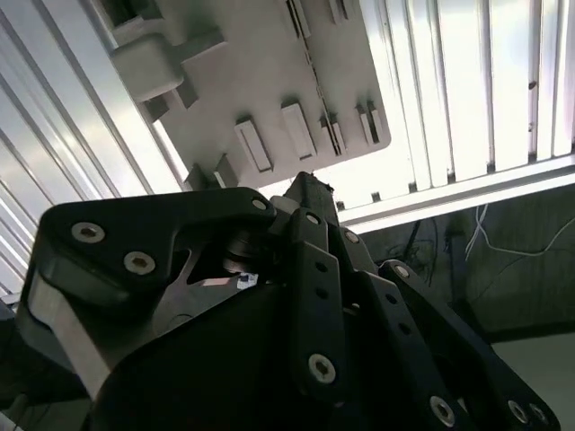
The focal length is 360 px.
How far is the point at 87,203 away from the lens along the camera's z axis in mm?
79

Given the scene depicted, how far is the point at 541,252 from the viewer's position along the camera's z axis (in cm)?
142.6

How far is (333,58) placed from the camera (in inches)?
12.25

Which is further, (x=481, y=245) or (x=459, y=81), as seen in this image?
(x=481, y=245)

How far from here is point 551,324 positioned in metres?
1.650

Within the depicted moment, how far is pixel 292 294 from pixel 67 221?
0.050 meters

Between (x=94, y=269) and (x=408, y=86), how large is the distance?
328mm

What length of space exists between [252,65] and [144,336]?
29.2 cm

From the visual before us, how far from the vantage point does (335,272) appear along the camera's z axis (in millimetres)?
95

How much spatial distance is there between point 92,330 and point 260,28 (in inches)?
11.65

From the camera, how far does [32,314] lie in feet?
0.260

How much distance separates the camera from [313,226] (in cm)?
11.7

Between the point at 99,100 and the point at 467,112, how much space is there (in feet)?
1.179

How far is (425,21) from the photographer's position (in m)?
0.299

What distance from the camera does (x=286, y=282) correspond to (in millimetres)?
91

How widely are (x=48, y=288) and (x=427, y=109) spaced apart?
1.130 ft

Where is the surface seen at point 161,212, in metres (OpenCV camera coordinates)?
(-0.031, 0.000, 0.089)

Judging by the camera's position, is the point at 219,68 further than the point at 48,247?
Yes

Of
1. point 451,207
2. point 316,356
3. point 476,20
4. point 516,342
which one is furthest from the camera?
point 516,342

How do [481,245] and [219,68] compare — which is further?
[481,245]

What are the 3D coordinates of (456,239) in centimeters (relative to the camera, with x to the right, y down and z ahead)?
(67.0, 10.1, 138.9)

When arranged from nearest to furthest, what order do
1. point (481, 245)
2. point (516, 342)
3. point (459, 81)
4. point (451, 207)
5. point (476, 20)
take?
1. point (476, 20)
2. point (459, 81)
3. point (451, 207)
4. point (481, 245)
5. point (516, 342)

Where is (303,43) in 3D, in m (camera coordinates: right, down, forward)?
(0.015, -0.147, 0.305)
